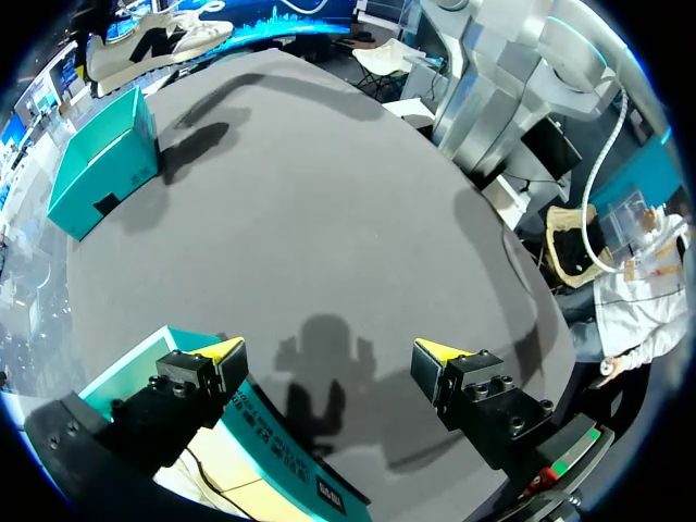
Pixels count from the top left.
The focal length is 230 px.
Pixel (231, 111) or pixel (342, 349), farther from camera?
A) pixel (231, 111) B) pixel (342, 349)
A
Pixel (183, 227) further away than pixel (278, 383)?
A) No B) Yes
B
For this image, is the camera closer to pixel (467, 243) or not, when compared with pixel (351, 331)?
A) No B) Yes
A
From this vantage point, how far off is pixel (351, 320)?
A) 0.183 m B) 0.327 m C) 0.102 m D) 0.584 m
B
